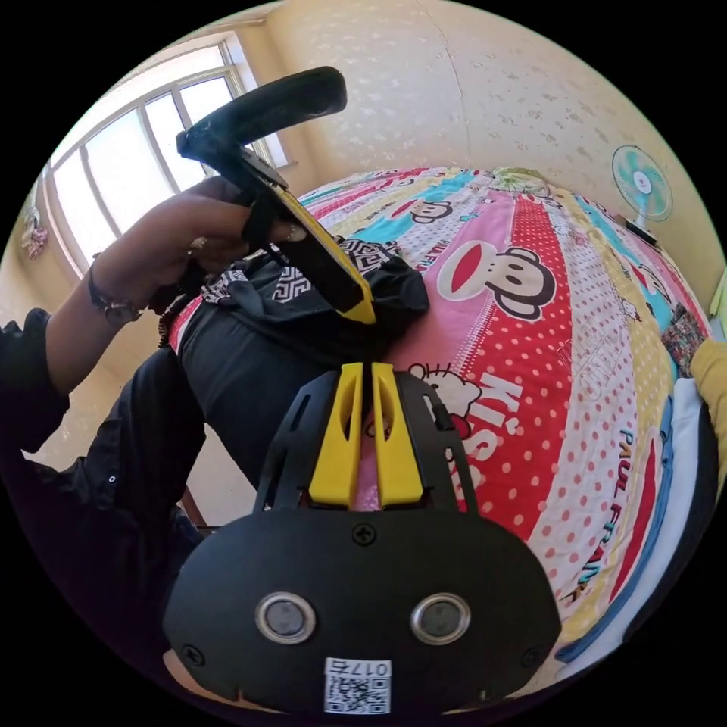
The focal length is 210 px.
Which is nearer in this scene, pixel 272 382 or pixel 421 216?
pixel 272 382

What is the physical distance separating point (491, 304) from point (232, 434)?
312 mm

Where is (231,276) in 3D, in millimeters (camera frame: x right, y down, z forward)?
(-252, -180, 334)

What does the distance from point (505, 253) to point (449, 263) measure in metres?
0.10

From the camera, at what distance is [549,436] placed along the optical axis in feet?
0.39

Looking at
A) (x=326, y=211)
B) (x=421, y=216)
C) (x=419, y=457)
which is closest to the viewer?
(x=419, y=457)

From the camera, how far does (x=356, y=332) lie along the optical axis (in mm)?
195

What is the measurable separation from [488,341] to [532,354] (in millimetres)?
44

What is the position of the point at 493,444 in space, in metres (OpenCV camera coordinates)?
(0.087, 0.049, 0.123)

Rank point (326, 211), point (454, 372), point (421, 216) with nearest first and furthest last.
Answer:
point (454, 372), point (421, 216), point (326, 211)

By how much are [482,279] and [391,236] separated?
0.725 ft

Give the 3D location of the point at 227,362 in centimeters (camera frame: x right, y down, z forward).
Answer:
(-16.6, -1.1, 22.7)

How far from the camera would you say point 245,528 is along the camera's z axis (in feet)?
0.14

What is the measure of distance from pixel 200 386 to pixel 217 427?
0.08m

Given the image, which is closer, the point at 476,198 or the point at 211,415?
the point at 211,415

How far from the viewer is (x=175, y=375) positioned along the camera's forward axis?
13.09 inches

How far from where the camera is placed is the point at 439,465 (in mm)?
66

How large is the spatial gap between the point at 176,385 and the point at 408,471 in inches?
18.41

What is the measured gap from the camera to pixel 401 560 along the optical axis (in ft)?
0.12

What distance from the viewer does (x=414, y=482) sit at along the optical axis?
6.2cm

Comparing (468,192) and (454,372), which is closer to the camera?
(454,372)

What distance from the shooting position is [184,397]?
1.066ft

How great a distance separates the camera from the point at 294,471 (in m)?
0.06
